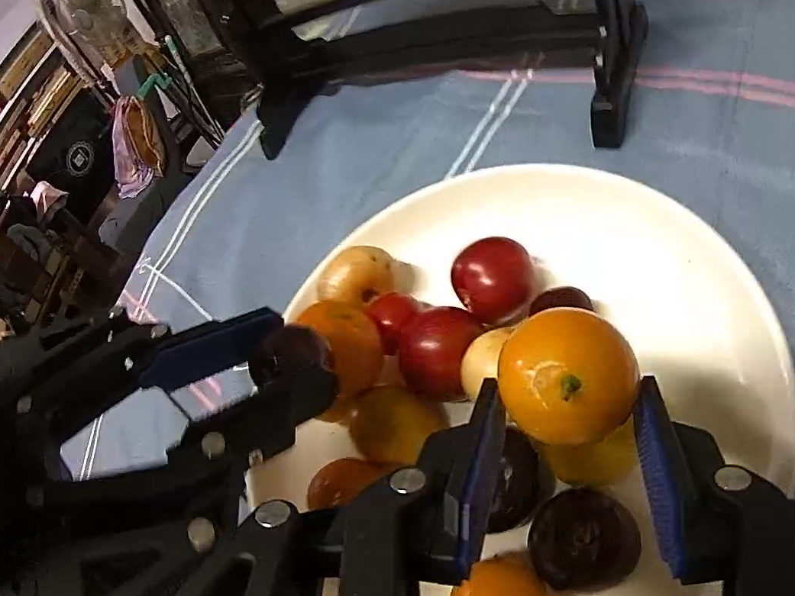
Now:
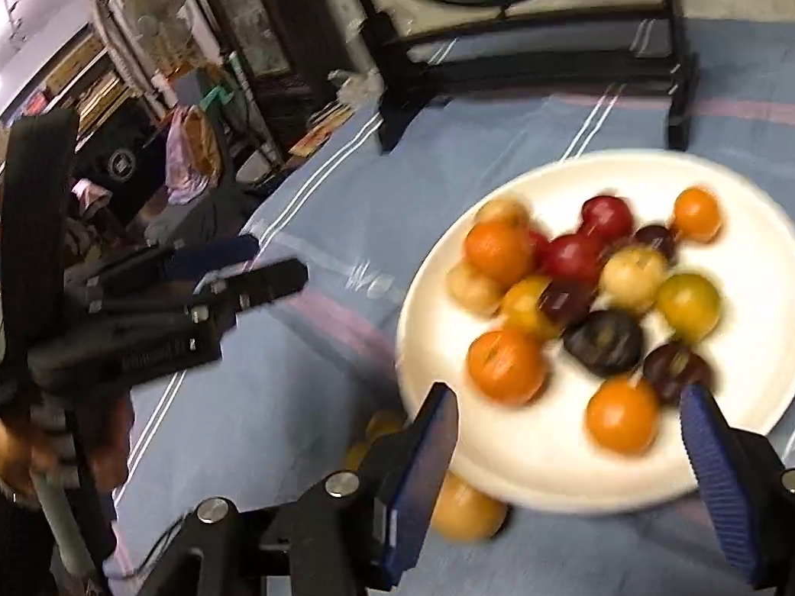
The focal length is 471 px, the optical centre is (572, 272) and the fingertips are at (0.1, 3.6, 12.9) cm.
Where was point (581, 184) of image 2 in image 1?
[471, 208]
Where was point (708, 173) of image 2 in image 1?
[642, 191]
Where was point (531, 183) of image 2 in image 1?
[402, 215]
